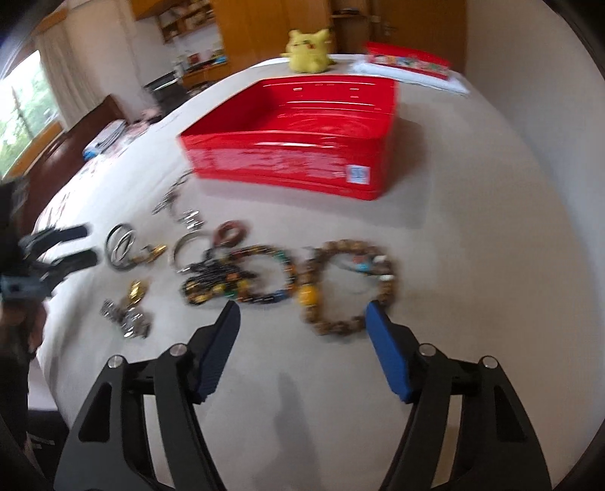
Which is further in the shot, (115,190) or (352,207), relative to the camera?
(115,190)

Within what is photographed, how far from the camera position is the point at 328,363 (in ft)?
0.44

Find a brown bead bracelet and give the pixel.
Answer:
[333,325]

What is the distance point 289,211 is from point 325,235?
0.04 m

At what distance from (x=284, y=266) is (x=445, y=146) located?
27.3 centimetres

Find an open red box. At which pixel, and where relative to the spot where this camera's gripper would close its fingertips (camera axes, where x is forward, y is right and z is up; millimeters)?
(287,162), offset (81, -16, 117)

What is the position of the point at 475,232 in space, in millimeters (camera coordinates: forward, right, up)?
(173, 161, 14)

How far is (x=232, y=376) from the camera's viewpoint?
13.5cm

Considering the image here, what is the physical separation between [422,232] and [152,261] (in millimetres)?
265

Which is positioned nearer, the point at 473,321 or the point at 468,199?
the point at 473,321

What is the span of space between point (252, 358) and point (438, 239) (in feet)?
0.57

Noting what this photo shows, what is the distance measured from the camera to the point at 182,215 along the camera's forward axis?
24.2 cm

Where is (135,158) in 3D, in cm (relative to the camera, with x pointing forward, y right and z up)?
(39.7, -38.5, 20.4)

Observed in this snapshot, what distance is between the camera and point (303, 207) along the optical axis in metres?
0.22

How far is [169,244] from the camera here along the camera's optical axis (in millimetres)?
217

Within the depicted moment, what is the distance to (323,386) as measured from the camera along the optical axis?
126 mm

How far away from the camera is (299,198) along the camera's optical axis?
8.87 inches

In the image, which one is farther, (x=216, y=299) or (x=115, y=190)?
(x=115, y=190)

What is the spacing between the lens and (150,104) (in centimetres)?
202.7
